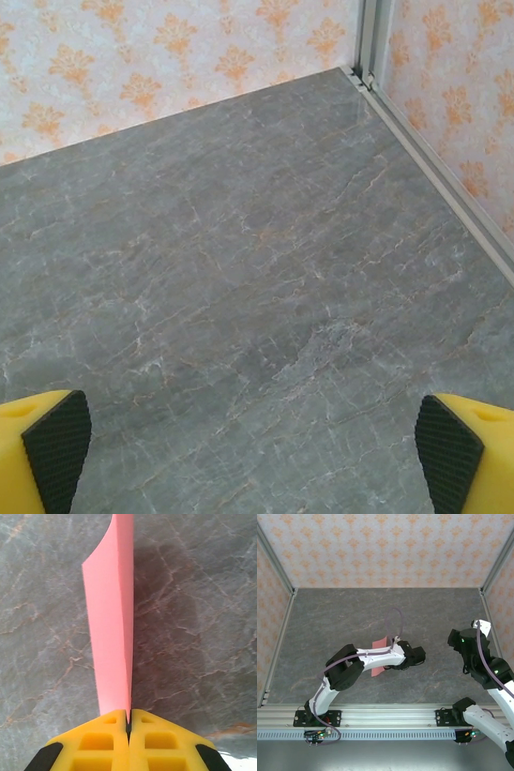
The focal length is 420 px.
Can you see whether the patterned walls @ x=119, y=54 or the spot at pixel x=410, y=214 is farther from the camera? the patterned walls @ x=119, y=54
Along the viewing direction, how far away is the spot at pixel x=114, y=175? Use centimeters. approx. 55.6 cm
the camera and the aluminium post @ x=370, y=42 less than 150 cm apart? yes
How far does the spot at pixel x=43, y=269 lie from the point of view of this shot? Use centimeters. approx. 48.2 cm
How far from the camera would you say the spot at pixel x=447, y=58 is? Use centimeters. approx. 50.4 cm
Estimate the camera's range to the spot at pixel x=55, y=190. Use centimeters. approx. 55.4 cm
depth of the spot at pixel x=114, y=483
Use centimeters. approx. 34.7 cm
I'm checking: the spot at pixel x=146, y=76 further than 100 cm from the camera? no
